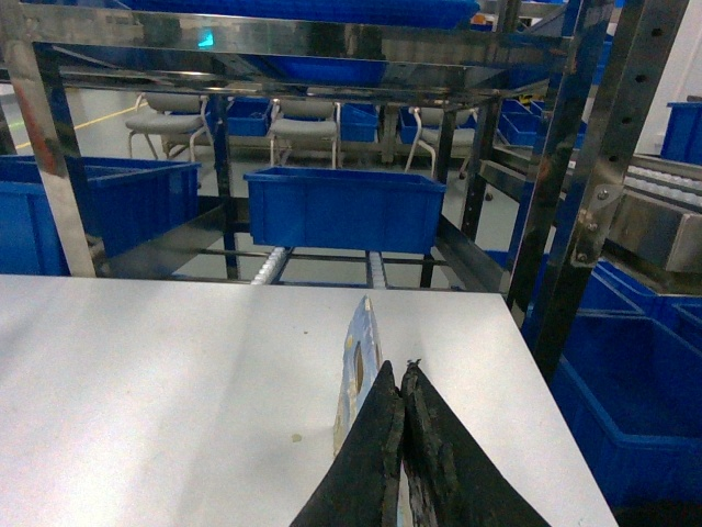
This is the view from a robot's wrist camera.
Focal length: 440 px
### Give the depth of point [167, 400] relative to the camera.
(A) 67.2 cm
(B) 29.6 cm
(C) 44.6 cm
(C) 44.6 cm

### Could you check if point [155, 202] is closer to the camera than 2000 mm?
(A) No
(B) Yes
(B) Yes

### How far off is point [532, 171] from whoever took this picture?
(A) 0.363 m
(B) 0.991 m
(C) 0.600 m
(C) 0.600 m

